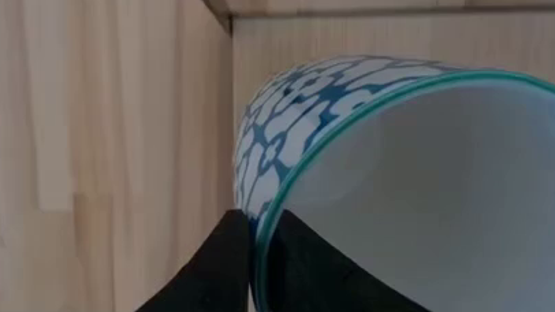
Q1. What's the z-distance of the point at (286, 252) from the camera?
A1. 0.084 m

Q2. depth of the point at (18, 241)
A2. 0.269 m

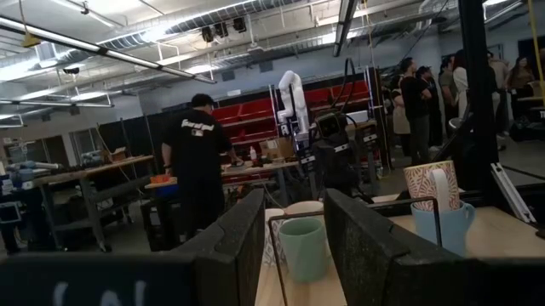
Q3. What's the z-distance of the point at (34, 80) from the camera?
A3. 4.437 m

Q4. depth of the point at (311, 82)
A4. 4.759 m

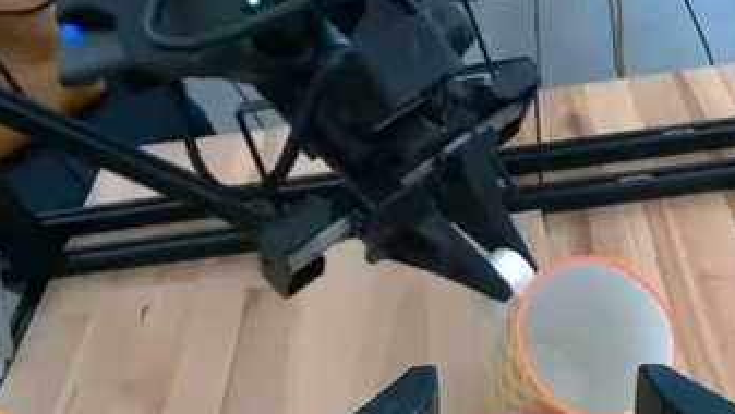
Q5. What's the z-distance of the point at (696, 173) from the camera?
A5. 0.576 m

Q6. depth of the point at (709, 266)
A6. 0.522 m

